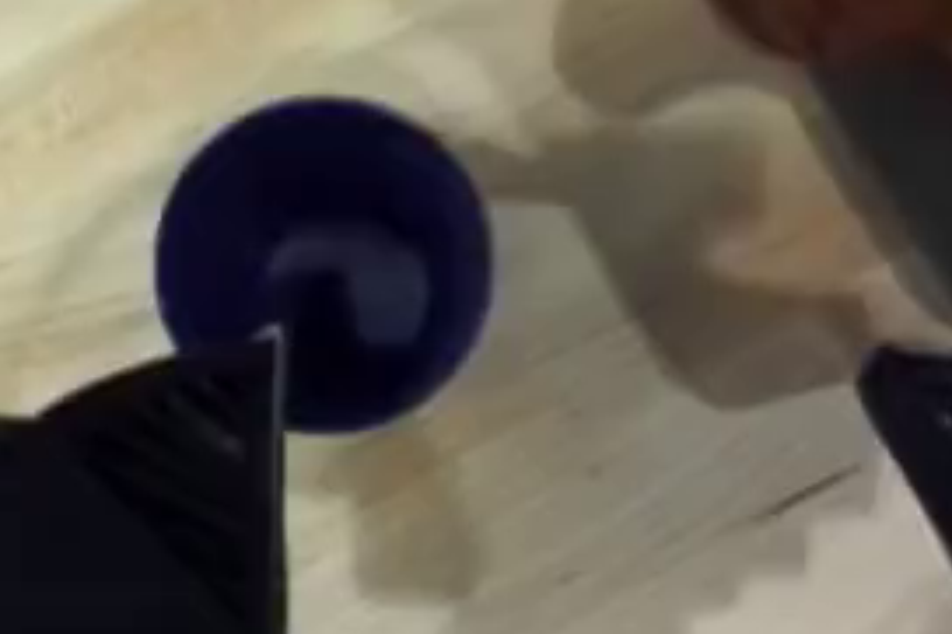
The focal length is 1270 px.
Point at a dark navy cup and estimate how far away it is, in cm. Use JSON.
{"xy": [323, 271], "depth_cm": 35.4}
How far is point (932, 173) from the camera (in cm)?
30.3
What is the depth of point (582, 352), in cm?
37.4
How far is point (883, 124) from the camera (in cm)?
31.6
